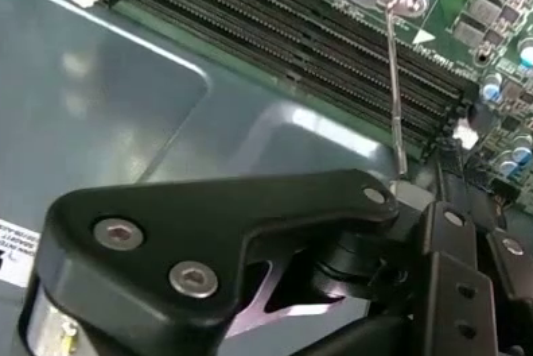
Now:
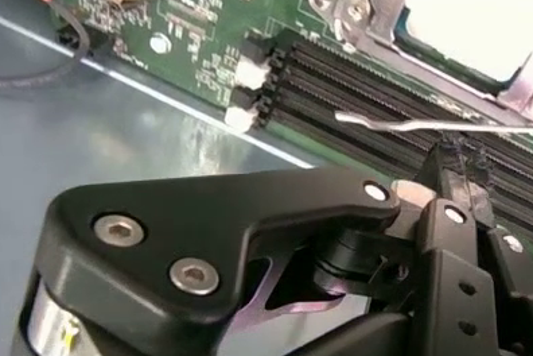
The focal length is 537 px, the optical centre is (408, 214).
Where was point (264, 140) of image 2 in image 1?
[118, 25]
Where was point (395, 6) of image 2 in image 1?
out of view
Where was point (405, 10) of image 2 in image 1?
out of view
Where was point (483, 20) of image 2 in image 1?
out of view
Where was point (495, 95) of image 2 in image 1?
out of view
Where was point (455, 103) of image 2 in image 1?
out of view
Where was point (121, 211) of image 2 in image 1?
on the gripper
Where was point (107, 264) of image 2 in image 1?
on the gripper
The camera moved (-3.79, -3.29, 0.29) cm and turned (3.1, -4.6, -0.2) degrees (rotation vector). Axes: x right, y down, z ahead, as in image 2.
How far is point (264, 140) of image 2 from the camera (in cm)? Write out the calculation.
Match in image 1: (118, 25)
Lens distortion: small
Corrected for the turn = (118, 25) rotated by (-3.1, 4.6, 0.2) degrees = (176, 63)
Shift in x = 176 − 264 = -88 px
Pixels from centre = 176 − 408 = -232 px
Depth = (focal length × move right − pixels from centre × move ahead) / shift = (537 × (-3.79) − (-232) × 0.29) / (-88) = (-2035.23 − (-67.28)) / (-88) = -1967.95 / (-88) = 22.4 cm
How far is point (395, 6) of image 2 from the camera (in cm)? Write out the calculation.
Match in image 1: out of view, so can't triangulate
Estimated depth ≈ 16.7 cm
